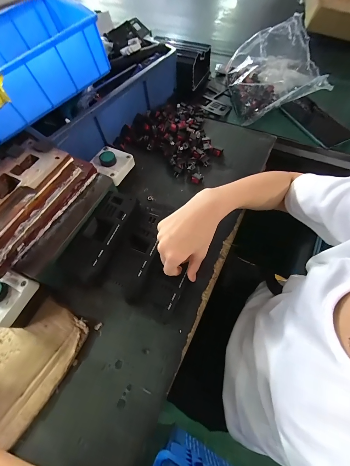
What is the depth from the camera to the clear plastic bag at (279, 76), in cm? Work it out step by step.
Opposite edges: (235, 113), (327, 74)
True size parallel to the image plane ≈ 23.6 cm
Apparent size = √((327 − 235)² + (113 − 74)²) = 100 px
Focal length ≈ 210 px
Depth = focal length × true size ÷ apparent size = 210 × 23.6 ÷ 100 = 49.6 cm
